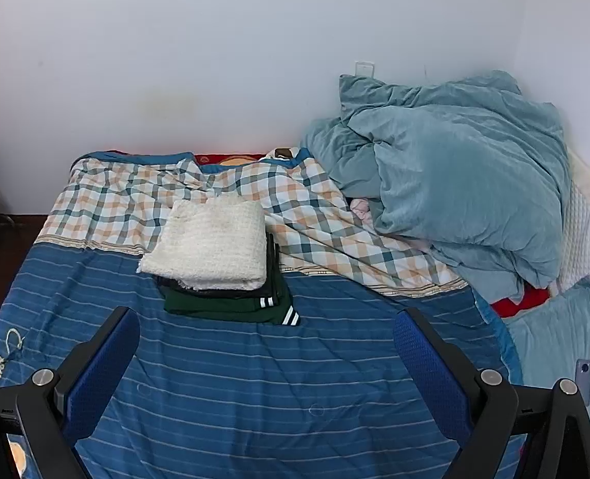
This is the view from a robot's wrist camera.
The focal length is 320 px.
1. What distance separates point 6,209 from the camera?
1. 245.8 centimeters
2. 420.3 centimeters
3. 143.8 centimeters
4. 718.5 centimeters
3
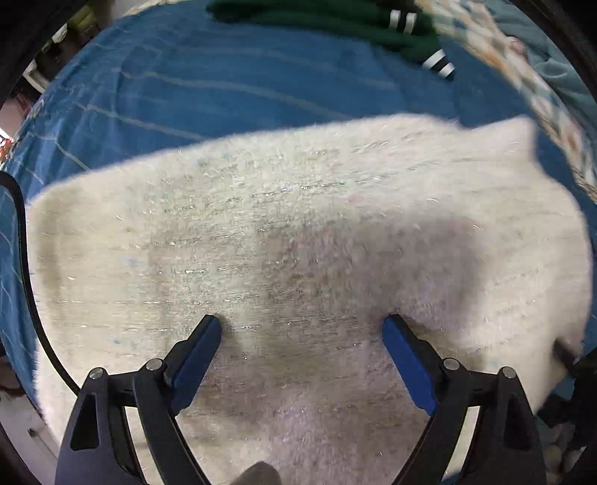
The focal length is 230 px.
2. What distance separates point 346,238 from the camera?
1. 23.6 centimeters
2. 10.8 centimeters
2
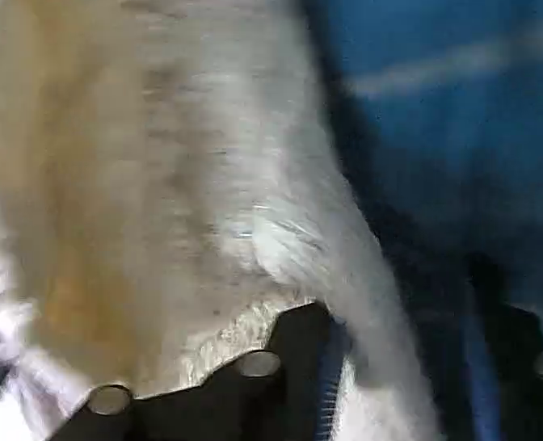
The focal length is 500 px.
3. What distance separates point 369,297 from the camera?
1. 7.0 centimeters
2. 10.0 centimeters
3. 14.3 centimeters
2
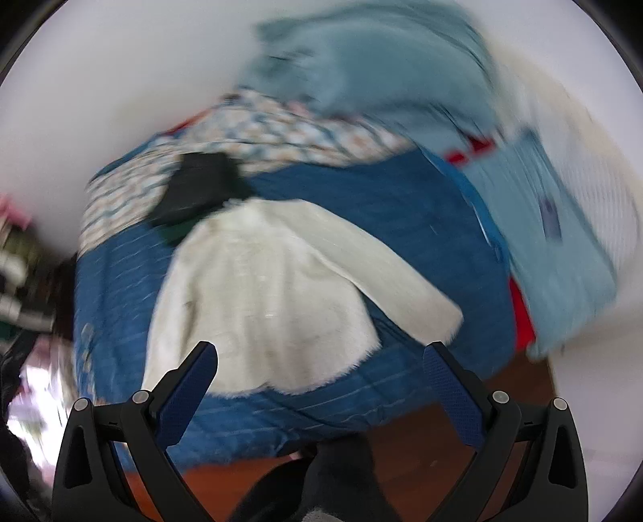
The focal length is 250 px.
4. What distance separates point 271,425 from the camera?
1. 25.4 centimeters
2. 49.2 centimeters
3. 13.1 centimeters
2
